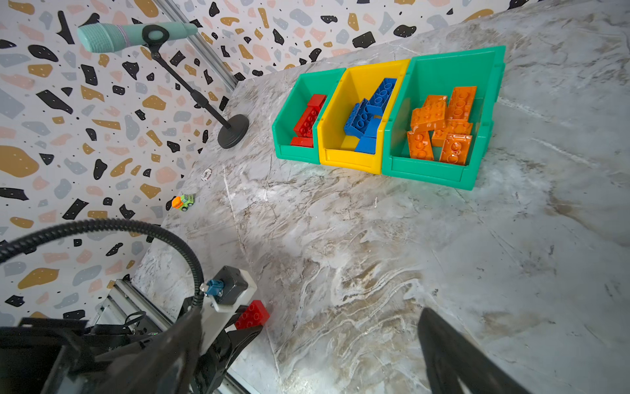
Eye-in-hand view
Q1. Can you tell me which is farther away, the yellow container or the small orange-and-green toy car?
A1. The small orange-and-green toy car

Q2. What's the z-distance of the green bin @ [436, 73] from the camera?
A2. ~13.8 inches

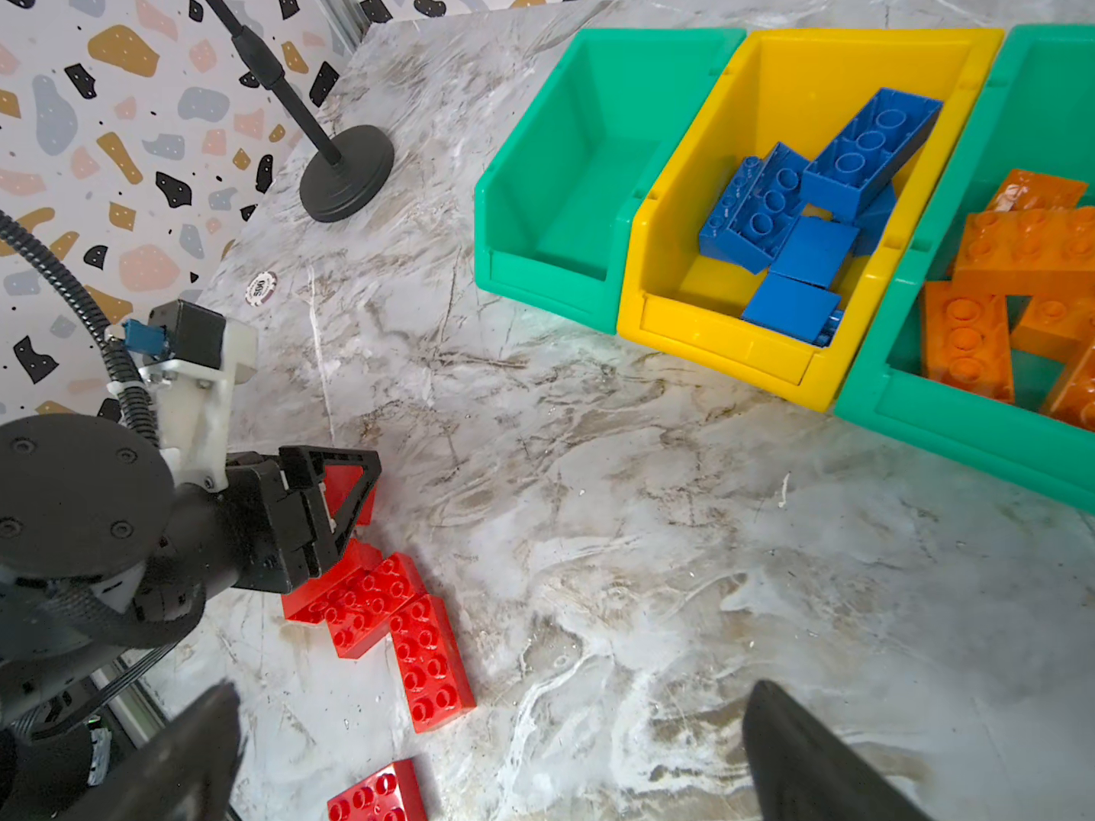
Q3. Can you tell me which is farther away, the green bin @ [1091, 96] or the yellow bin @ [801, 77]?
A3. The yellow bin

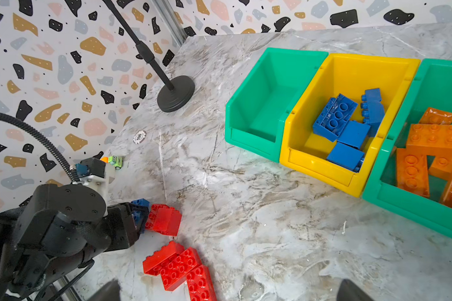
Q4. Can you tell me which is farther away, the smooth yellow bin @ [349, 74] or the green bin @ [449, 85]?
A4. The smooth yellow bin

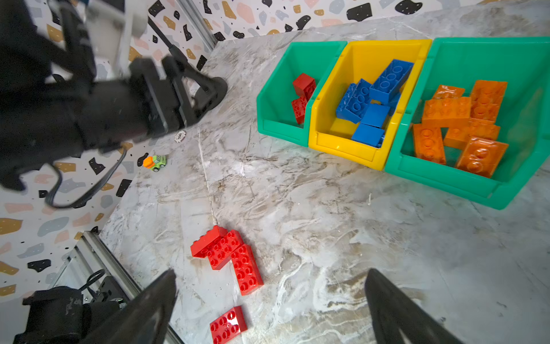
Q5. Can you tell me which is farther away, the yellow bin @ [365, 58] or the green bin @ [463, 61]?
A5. The yellow bin

